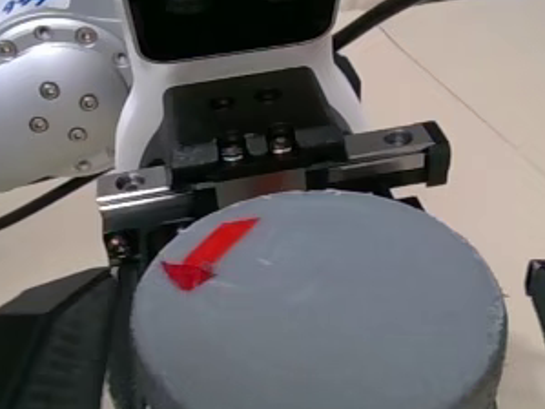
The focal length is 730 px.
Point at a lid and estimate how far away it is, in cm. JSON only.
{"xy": [321, 329], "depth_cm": 8.0}
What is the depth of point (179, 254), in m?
0.095
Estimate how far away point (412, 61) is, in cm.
60.3
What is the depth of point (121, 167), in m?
0.170
